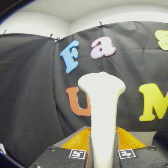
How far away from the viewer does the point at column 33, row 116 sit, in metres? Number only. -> 0.62
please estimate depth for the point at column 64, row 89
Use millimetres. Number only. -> 825
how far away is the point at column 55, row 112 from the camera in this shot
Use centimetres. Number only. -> 81
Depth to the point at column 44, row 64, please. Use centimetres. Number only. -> 78
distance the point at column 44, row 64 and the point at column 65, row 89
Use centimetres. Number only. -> 36
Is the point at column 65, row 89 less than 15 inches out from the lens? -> nope
